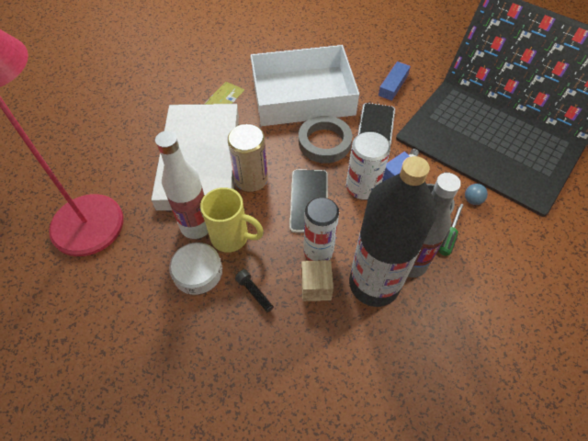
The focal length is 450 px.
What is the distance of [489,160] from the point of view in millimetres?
898

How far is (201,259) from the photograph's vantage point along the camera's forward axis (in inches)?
29.67

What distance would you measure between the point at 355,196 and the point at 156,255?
38.2cm

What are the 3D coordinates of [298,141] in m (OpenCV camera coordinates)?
(0.009, -0.165, 0.942)

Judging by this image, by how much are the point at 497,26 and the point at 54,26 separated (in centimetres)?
106.8

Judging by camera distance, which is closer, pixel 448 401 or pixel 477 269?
pixel 448 401

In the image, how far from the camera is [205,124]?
92.2 cm

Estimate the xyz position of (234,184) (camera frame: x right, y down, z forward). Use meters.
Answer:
(-0.117, -0.071, 0.883)

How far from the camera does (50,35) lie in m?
1.14

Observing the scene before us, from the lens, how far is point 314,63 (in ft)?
3.44

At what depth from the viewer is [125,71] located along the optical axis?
1064 millimetres

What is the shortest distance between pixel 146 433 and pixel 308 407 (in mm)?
235

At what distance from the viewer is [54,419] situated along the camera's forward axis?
653 millimetres

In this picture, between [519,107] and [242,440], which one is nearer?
[242,440]

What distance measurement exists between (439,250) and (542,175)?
0.28 meters

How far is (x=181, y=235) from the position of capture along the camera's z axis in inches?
32.26

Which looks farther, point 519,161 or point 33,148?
point 519,161
